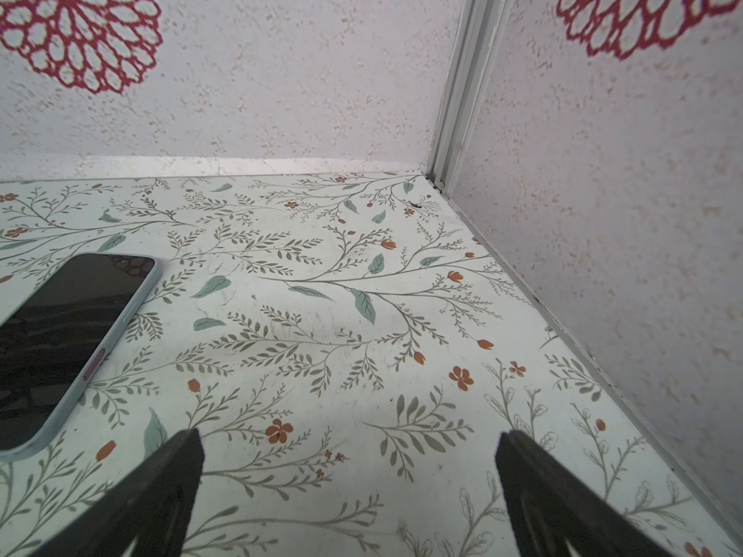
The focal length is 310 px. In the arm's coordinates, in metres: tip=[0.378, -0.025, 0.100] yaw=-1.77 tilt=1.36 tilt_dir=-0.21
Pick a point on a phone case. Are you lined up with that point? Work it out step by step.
Phone case: pixel (44, 436)
Spot straight below the gripper: (340, 537)
Offset right in the picture: about -0.160 m
Offset up in the picture: about 0.037 m
Picture right, in the arm's axes = (cos(yaw), sin(yaw)) = (cos(-1.77), sin(-1.77)) = (-0.198, -0.980)
Picture up, in the arm's axes = (-sin(yaw), cos(yaw)) = (0.980, -0.198)
Move = offset right * picture right + offset up * picture up = -0.160 * (-0.198, -0.980) + 0.037 * (0.980, -0.198) = (0.068, 0.149) m
Target = tip + move = (0.378, -0.025) + (0.068, 0.149) = (0.446, 0.124) m
Distance to move = sqrt(0.068^2 + 0.149^2) = 0.164 m
Lined up (within 0.02 m)? 0.164 >= 0.02, so no
